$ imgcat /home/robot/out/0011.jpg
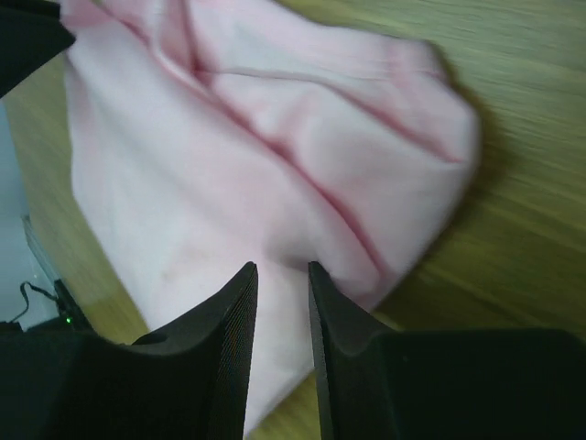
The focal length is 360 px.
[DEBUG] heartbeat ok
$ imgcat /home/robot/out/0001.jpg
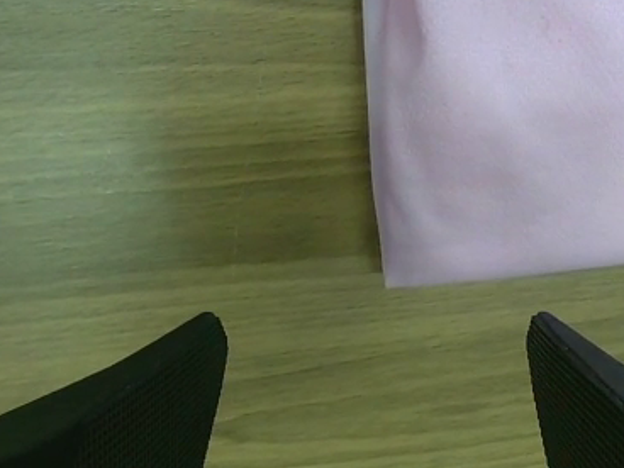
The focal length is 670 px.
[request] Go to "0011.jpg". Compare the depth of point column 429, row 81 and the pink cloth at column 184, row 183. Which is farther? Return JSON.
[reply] {"answer": "pink cloth at column 184, row 183"}
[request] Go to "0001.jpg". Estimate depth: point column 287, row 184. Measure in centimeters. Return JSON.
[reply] {"answer_cm": 17.9}
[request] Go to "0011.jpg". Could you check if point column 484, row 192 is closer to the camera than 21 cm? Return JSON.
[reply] {"answer": true}
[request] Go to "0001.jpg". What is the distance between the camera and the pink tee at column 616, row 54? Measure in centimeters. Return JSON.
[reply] {"answer_cm": 15.6}
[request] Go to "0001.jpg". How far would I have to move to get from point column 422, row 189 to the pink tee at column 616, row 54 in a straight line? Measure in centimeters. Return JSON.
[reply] {"answer_cm": 5.9}
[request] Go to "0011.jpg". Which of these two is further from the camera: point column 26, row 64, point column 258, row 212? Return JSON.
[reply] {"answer": "point column 26, row 64"}
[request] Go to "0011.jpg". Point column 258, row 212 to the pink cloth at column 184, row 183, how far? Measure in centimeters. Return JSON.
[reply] {"answer_cm": 4.9}
